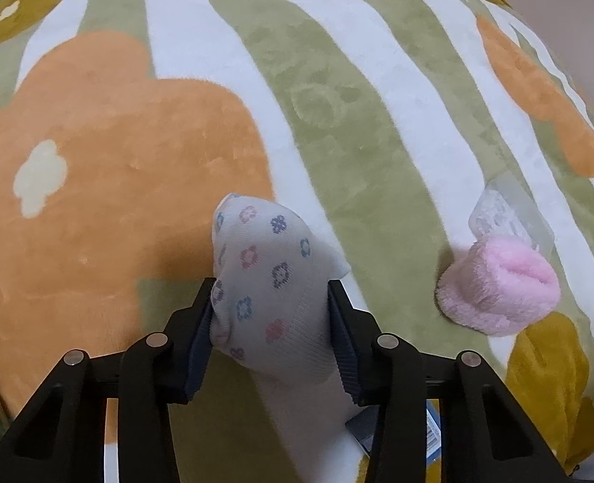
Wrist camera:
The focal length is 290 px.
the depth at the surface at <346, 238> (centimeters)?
14.8 cm
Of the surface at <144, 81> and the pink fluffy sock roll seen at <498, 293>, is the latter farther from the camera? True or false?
false
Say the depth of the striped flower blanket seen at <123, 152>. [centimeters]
12.9 cm
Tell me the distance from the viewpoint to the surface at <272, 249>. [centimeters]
10.0 cm
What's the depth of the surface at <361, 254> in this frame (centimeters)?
14.7 cm
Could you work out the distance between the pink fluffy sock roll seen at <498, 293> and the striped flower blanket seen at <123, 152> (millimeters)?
203 mm
